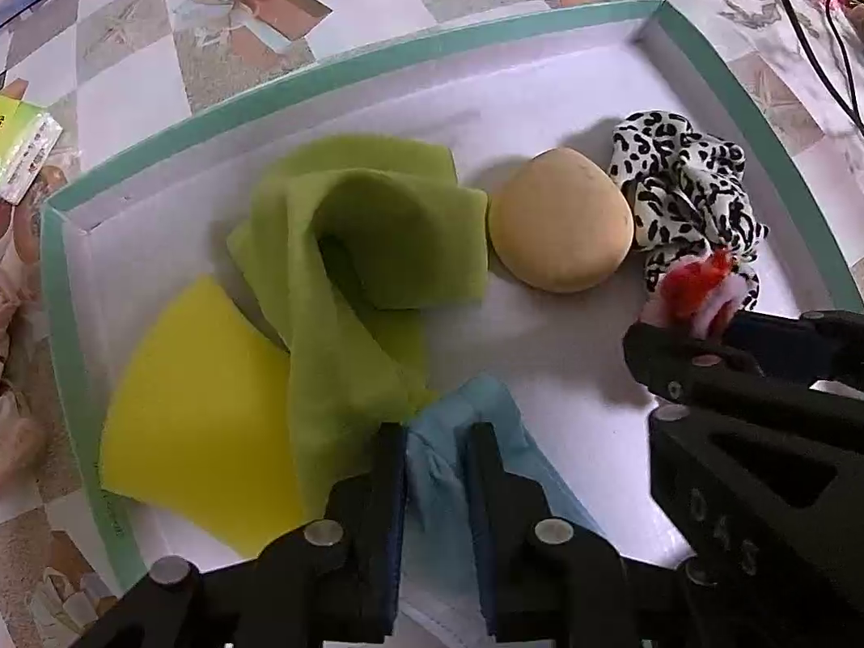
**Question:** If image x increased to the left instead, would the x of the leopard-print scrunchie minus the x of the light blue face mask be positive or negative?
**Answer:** negative

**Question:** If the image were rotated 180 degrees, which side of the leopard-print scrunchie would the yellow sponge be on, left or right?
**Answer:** right

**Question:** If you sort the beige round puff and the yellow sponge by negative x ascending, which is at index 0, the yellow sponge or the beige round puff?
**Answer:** the beige round puff

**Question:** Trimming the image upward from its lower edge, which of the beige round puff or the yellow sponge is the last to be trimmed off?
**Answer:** the beige round puff

